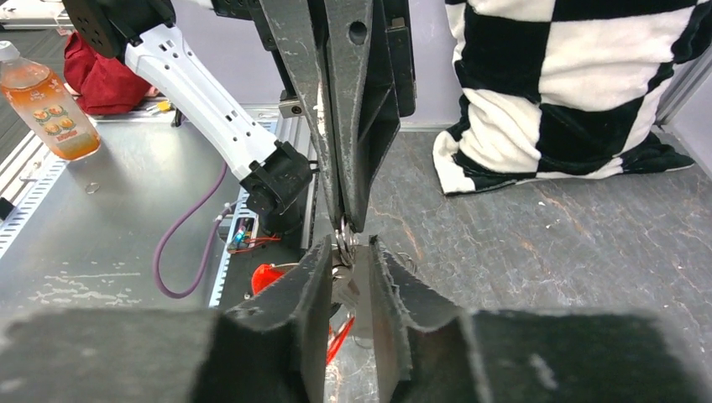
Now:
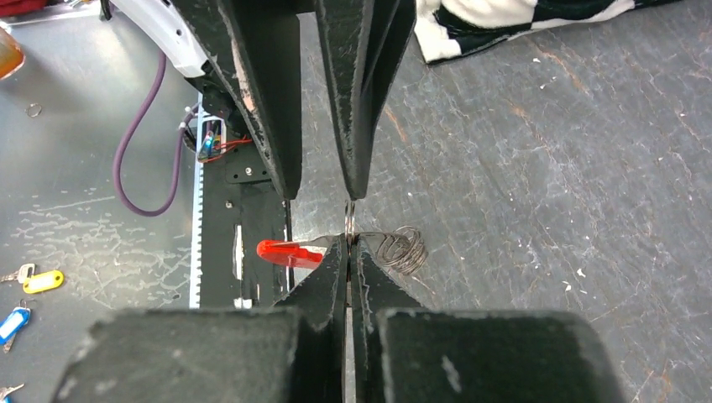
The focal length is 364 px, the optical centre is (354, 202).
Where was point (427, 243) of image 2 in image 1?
hidden
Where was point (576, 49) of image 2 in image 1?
[576, 199]
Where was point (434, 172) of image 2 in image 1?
[447, 291]
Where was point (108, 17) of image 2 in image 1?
[178, 124]
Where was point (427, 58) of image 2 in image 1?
[445, 190]
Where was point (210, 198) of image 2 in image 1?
[230, 288]
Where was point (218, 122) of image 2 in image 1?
[251, 220]
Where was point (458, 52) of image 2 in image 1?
[473, 188]
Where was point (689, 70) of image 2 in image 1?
[679, 229]
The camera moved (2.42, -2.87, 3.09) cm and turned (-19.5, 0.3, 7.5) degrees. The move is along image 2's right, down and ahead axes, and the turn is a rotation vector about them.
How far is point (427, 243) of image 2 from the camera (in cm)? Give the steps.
Same point in image 1: hidden, so can't triangulate
Estimated depth ≈ 45.9 cm
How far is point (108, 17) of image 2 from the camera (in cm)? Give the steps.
Same point in image 1: (178, 124)
Lens distortion: small
Corrected for the turn = (178, 124) rotated by (19.5, -0.3, -7.5) degrees = (133, 7)
Disparity in x = 133 - 108 = 25 px
Pixels from centre = 133 - 354 = -221 px
Depth = (focal length * move right - pixels from centre * move ahead) / disparity = (364 * 2.42 - (-221) * 3.09) / 25 = (880.88 - (-682.89)) / 25 = 1563.77 / 25 = 62.6 cm
